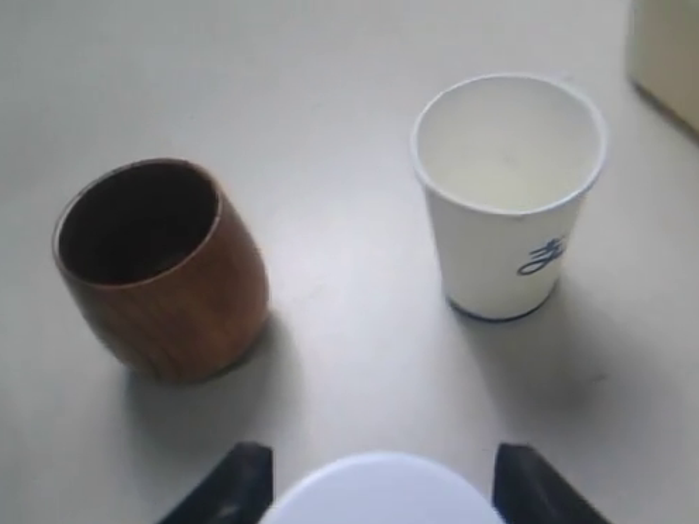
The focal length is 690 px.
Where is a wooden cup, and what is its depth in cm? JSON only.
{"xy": [158, 259], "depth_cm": 32.2}
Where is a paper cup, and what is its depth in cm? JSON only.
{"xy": [509, 148], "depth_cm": 30.5}
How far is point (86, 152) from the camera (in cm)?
42.1
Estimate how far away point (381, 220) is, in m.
0.36
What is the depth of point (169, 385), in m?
0.32
